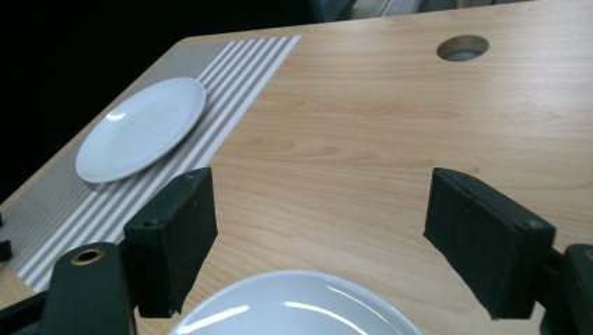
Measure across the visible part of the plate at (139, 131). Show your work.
True size ≈ 20.1 cm
Edges: (79, 176), (201, 84)
Size in the image = √((201 − 79)² + (176 − 84)²) = 153 px
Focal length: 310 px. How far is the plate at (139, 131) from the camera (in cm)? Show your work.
Depth = focal length × true size ÷ size in the image = 310 × 20.1 ÷ 153 = 40.7 cm
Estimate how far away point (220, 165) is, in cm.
33.6
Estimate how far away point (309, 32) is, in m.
0.464
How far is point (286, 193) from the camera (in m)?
0.279
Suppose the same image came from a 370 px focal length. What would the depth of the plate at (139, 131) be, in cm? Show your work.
Depth = focal length × true size ÷ size in the image = 370 × 20.1 ÷ 153 = 48.6 cm
